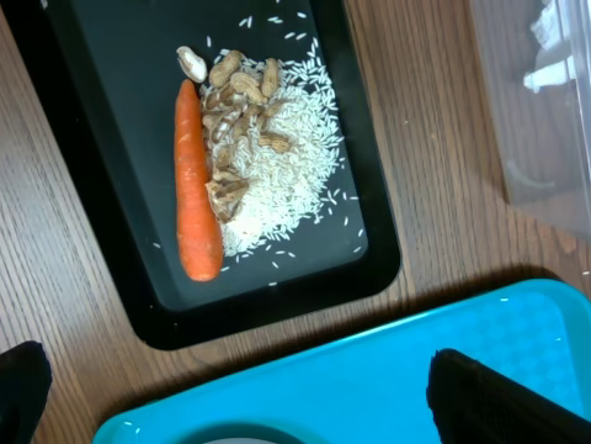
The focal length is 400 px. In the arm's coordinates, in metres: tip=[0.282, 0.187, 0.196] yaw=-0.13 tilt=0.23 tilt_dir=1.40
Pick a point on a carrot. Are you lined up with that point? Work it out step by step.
Carrot: at (198, 234)
Going straight down, the gripper lands at: (237, 214)
Error right in the picture ≈ -0.025 m
Error up in the picture ≈ -0.013 m
Picture right, in the arm's axes = (cos(yaw), sin(yaw)) = (cos(-0.13), sin(-0.13)) = (0.992, -0.130)
Picture up, in the arm's axes = (-sin(yaw), cos(yaw)) = (0.130, 0.992)
Move = error right * picture right + error up * picture up = -0.025 * (0.992, -0.130) + (-0.013) * (0.130, 0.992) = (-0.026, -0.010) m
Target = tip + move = (0.282, 0.187) + (-0.026, -0.010) = (0.256, 0.177) m
Distance to move = sqrt((-0.026)^2 + (-0.010)^2) = 0.028 m
Lined up (within 0.02 m)? 0.028 >= 0.02, so no
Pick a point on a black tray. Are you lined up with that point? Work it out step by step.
Black tray: at (89, 74)
Going straight down, the gripper lands at: (237, 214)
Error right in the picture ≈ -0.102 m
Error up in the picture ≈ 0.091 m
Picture right, in the arm's axes = (cos(yaw), sin(yaw)) = (cos(-0.13), sin(-0.13)) = (0.992, -0.130)
Picture up, in the arm's axes = (-sin(yaw), cos(yaw)) = (0.130, 0.992)
Move = error right * picture right + error up * picture up = -0.102 * (0.992, -0.130) + 0.091 * (0.130, 0.992) = (-0.089, 0.104) m
Target = tip + move = (0.282, 0.187) + (-0.089, 0.104) = (0.193, 0.291) m
Distance to move = sqrt((-0.089)^2 + 0.104^2) = 0.137 m
Lined up (within 0.02 m)? 0.137 >= 0.02, so no
